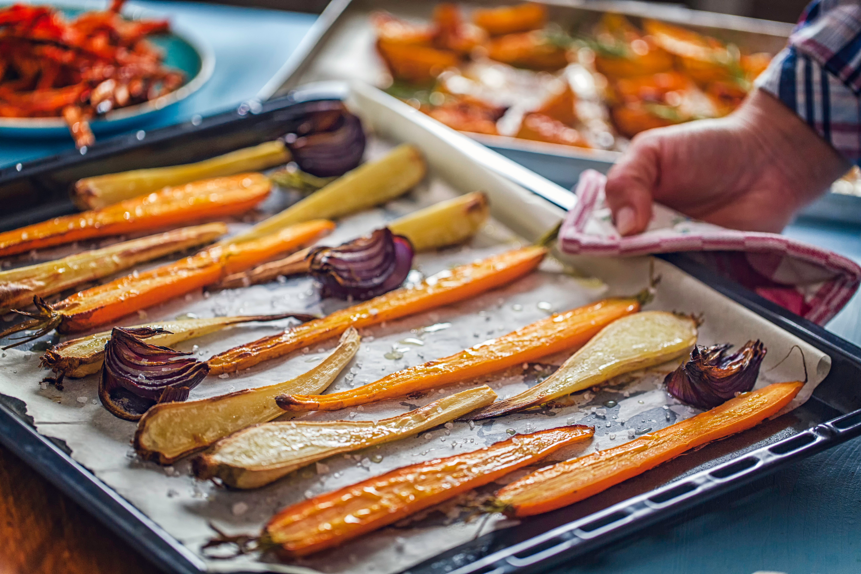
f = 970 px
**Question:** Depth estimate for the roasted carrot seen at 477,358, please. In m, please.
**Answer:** 0.457 m

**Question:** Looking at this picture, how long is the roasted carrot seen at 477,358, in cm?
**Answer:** 17.4 cm

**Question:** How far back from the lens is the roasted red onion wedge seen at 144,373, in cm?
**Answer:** 41.2 cm

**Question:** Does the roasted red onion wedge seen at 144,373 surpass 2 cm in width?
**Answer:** Yep

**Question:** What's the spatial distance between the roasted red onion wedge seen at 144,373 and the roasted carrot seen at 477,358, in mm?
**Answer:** 151 mm

